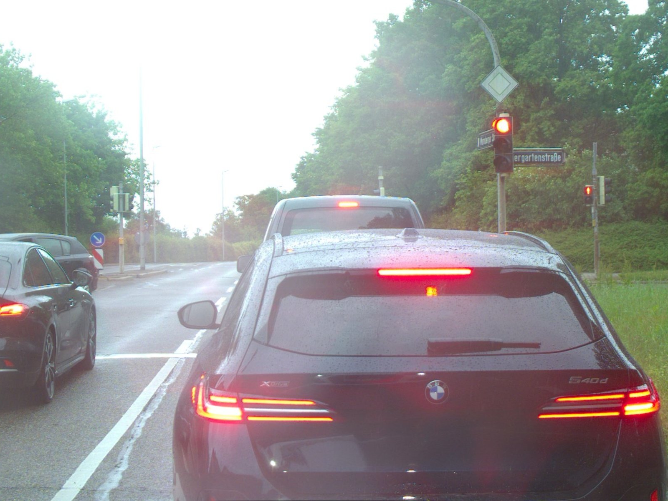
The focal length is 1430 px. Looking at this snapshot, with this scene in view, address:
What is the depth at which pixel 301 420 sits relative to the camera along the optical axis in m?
4.85

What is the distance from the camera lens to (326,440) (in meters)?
4.87

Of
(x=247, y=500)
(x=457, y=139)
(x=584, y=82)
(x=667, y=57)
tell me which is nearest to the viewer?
(x=247, y=500)

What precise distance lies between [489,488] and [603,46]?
185 feet

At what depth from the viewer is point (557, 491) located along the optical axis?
192 inches

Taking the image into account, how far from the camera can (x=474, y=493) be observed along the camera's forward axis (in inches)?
187

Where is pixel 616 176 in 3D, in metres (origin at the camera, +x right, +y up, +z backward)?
(8.46, 2.19, -42.85)

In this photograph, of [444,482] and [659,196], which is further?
[659,196]

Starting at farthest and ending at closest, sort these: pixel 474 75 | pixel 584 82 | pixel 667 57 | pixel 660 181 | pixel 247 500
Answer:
1. pixel 474 75
2. pixel 584 82
3. pixel 667 57
4. pixel 660 181
5. pixel 247 500

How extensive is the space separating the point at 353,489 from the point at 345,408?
10.7 inches

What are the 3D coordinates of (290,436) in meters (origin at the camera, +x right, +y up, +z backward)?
(-0.14, -0.62, -4.80)

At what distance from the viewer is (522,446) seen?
4.80 metres

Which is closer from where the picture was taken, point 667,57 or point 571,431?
point 571,431

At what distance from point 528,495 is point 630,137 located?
5430 centimetres

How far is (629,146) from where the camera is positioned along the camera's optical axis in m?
58.5

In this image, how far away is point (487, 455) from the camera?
4.81 meters

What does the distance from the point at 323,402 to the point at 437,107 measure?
61.5 meters

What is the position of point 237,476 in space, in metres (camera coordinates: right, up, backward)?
(-0.32, -0.76, -4.84)

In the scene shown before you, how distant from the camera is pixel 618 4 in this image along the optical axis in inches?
2384

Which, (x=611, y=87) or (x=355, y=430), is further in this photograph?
(x=611, y=87)

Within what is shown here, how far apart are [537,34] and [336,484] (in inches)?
2228

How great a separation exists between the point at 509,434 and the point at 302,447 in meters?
0.69

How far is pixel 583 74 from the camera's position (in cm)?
5894
